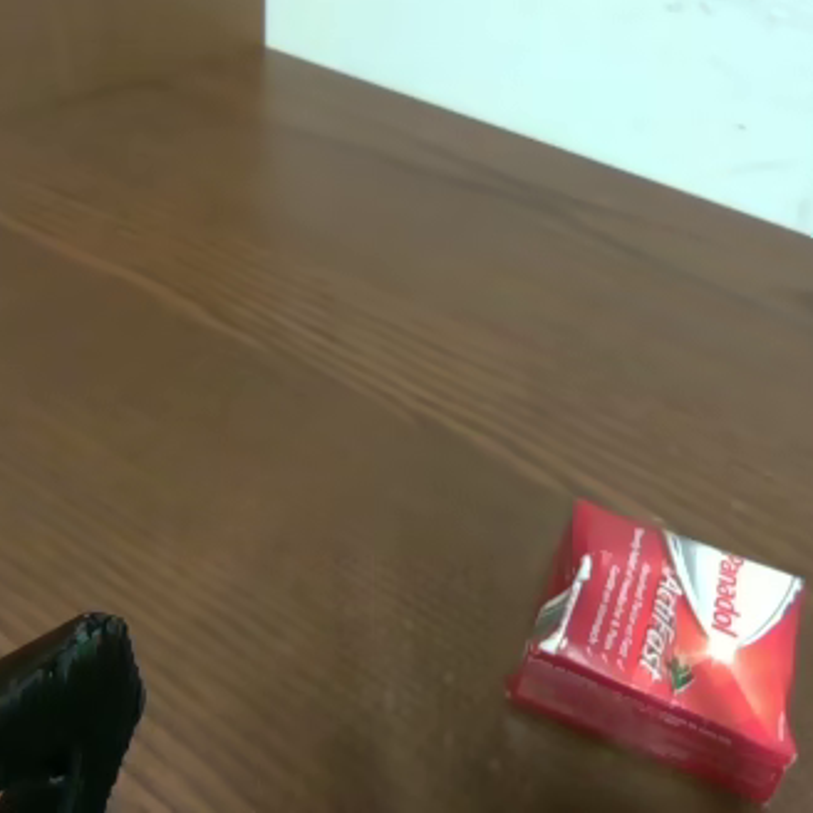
The Euclidean distance from the gripper fingertips to the red box at (660, 650) is 0.17 m.
